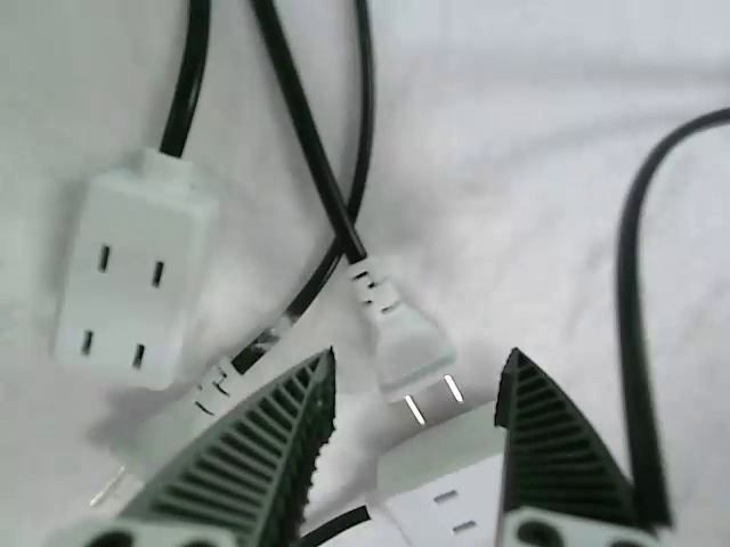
camera frame is x right, y down, z forward. where is the white two-prong plug, in inches?
(0.4, 0.8, 5.8)
how far is the white outlet socket from the camera along each axis (x right, y down, z forward)? give three numbers in inches.
(-2.2, 0.0, 5.0)
